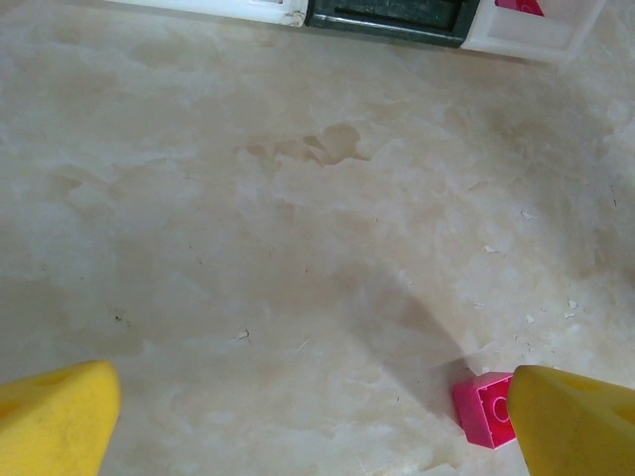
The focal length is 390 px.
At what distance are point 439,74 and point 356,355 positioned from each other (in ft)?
0.724

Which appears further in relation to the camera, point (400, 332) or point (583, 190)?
point (583, 190)

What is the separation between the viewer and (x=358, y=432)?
0.659 feet

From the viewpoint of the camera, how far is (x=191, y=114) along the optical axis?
0.700ft

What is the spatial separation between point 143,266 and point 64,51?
0.119 metres

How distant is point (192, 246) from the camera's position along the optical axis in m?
0.195

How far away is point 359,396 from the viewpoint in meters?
0.206

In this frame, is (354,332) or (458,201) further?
(458,201)

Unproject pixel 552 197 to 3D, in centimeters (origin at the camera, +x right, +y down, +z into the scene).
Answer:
(19.3, -3.5, 30.9)

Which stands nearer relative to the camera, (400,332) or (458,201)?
(400,332)

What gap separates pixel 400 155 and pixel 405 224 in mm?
49

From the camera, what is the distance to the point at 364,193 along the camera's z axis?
0.242 metres

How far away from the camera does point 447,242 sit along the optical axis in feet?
0.843

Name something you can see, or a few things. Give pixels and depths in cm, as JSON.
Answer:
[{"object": "lone magenta lego", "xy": [486, 409], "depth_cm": 21.1}]

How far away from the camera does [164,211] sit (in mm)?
194

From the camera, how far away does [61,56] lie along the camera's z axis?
0.195 meters

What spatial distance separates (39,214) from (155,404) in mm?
99

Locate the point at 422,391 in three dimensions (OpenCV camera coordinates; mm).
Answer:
(63, 85, 221)
